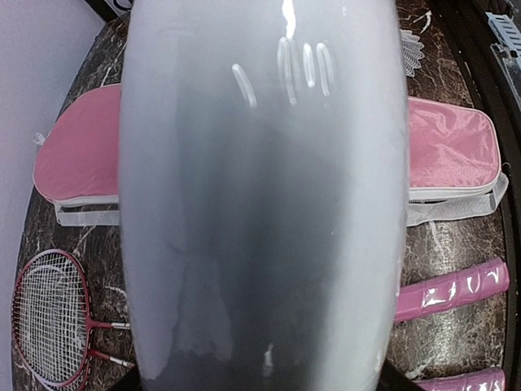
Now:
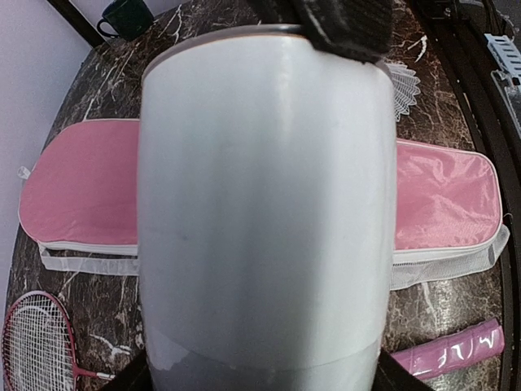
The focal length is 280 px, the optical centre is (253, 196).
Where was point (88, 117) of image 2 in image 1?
[105, 84]
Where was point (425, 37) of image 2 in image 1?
[429, 12]
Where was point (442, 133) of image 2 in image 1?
[444, 94]
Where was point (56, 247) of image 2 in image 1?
[73, 204]
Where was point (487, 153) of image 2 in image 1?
[485, 111]
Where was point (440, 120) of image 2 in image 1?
[442, 83]
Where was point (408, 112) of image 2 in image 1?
[413, 75]
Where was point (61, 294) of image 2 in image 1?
[76, 250]
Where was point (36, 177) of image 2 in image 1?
[51, 143]
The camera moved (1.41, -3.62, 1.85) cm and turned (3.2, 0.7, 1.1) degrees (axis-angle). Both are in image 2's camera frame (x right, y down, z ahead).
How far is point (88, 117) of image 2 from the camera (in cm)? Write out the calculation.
Match in image 1: (105, 84)
Lens distortion: too large to triangulate
Estimated depth ~ 43.2 cm
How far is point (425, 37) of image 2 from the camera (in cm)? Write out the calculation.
Match in image 1: (429, 12)
Lens distortion: too large to triangulate
Estimated depth ~ 25.8 cm
